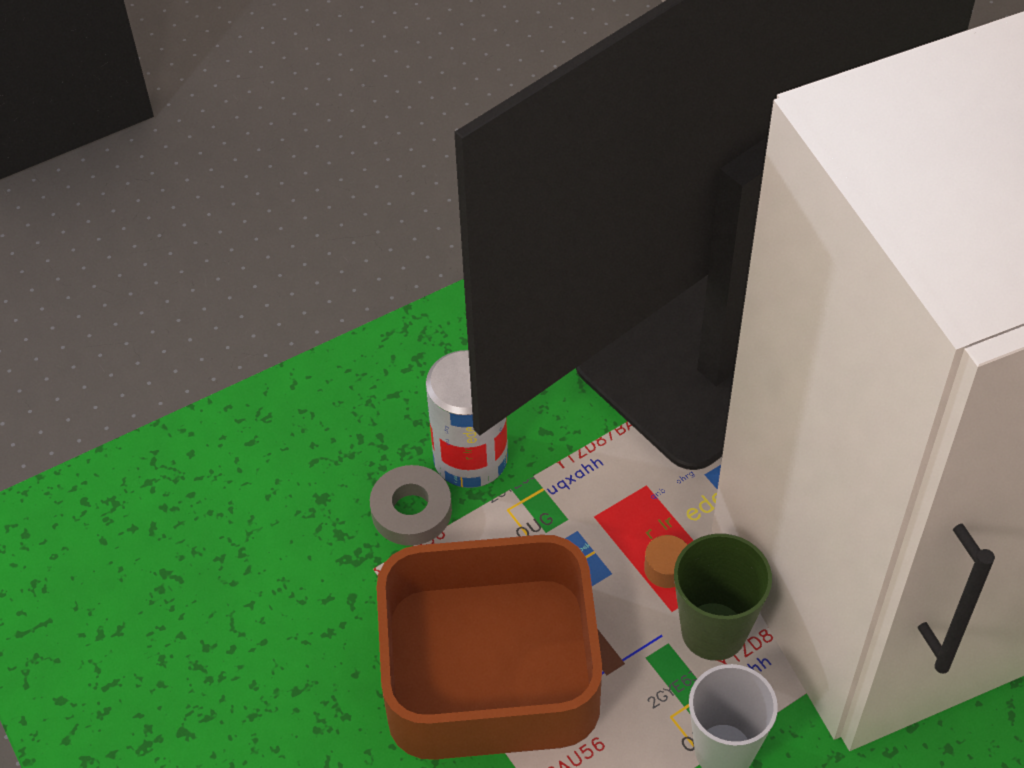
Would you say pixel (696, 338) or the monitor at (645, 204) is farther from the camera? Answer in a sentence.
The farther one is pixel (696, 338).
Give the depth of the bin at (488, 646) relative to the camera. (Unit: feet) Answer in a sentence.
Its depth is about 4.8 feet.
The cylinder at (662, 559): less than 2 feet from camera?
No.
